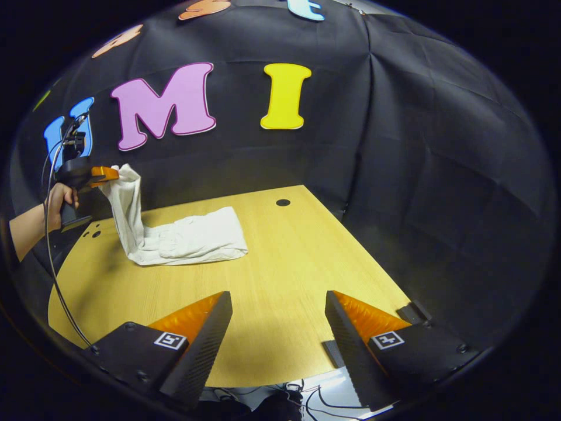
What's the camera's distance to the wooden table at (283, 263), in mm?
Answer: It's 459 millimeters away.
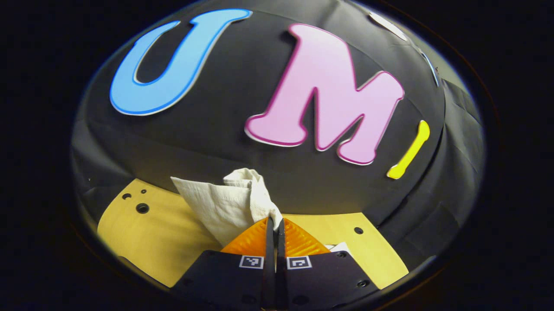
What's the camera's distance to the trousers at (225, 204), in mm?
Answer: It's 135 millimeters away.
